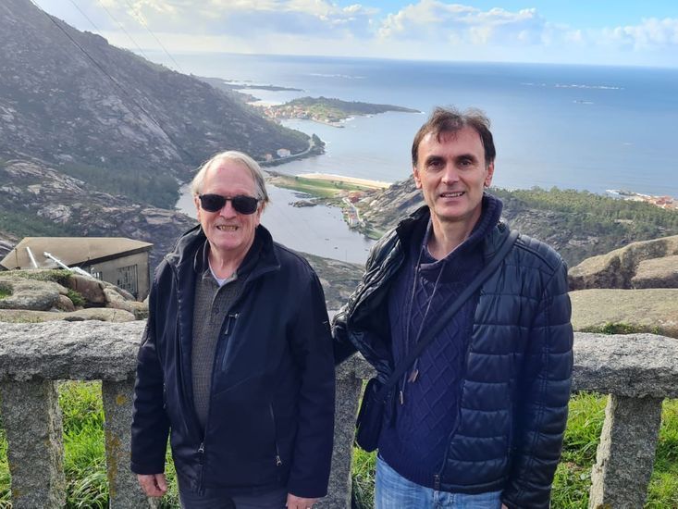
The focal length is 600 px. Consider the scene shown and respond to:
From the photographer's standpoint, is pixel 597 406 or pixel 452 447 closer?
pixel 452 447

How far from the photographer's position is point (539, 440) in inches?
83.3

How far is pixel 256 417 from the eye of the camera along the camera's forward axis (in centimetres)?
224

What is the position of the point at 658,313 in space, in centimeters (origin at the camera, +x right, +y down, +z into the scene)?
(451, 83, 864)

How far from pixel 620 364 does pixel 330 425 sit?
1261 millimetres

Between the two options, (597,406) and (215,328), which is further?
(597,406)

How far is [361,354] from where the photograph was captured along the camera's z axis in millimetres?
2575

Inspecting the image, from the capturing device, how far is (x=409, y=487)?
227 centimetres

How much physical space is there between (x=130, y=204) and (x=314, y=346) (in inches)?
2887

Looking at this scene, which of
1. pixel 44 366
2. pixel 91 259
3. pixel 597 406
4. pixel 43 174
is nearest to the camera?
pixel 44 366

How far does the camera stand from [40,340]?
2627mm

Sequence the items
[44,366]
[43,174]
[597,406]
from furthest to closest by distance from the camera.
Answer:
[43,174] > [597,406] > [44,366]

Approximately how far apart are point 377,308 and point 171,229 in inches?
2545

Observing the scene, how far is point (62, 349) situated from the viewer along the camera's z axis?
8.51 feet

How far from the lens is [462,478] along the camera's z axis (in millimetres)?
2147

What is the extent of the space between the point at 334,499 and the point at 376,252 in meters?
1.25

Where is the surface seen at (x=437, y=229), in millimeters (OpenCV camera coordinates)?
(374, -96, 2287)

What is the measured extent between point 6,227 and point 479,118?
6045cm

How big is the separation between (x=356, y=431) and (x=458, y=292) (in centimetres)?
90

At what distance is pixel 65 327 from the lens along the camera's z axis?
2802 millimetres

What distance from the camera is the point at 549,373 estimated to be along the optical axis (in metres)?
2.09

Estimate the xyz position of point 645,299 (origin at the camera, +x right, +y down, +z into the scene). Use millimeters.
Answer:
(4739, 696, 9454)

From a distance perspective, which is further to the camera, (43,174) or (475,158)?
(43,174)
